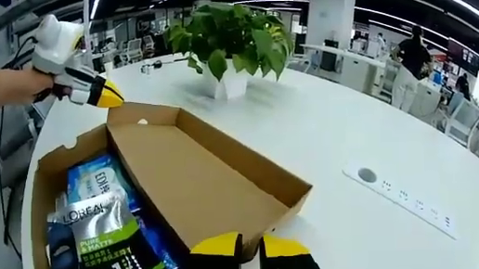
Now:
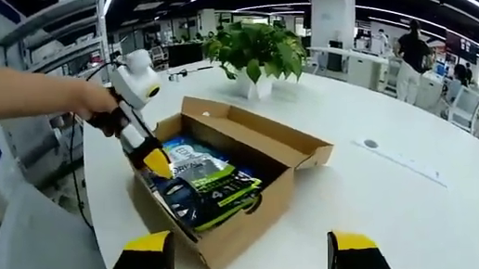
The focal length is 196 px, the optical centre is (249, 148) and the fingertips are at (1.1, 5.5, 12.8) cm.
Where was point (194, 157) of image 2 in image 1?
[107, 192]
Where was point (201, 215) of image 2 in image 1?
out of view
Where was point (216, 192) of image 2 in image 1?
out of view
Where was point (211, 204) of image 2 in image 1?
out of view
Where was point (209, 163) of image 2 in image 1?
[111, 211]
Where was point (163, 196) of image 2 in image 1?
[51, 256]
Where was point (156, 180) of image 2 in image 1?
[53, 225]
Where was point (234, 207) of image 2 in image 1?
out of view
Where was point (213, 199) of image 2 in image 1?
out of view
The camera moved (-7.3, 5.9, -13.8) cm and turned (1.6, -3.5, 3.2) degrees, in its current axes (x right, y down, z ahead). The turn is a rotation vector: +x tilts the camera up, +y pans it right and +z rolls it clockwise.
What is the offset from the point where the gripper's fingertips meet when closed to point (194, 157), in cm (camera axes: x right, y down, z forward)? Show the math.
Same point in image 1: (107, 192)
Lens distortion: too large to triangulate
Depth ~ 35.4 cm
Right of the camera ~ -10.2 cm
Down from the camera ~ 1.6 cm
From the fingertips = (right, down, depth) - fingertips = (-10.2, 1.6, 35.4) - (1.1, 5.5, 12.8) = (-11.3, -3.9, 22.6) cm
If I closed now, would that point be between the fingertips? no
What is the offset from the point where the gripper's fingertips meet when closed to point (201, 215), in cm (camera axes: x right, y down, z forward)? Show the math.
Same point in image 1: out of view, so can't triangulate
Depth ~ 20.5 cm
Right of the camera ~ -5.3 cm
Down from the camera ~ 7.5 cm
From the fingertips = (right, down, depth) - fingertips = (-5.3, 7.5, 20.5) - (1.1, 5.5, 12.8) = (-6.4, 2.0, 7.7) cm
If I closed now, would that point be between the fingertips? no
